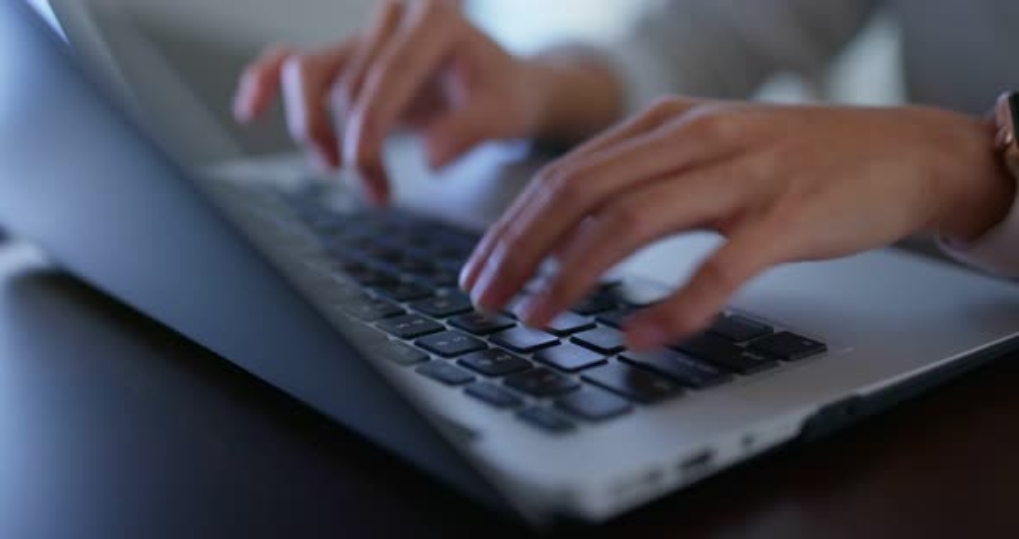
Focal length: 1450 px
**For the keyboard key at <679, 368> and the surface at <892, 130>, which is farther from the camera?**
The surface at <892, 130>.

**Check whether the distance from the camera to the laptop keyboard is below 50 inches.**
Yes.

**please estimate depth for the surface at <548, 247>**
19.8 inches.

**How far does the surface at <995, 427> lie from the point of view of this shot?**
18.7 inches.

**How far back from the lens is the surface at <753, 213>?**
20.0 inches.

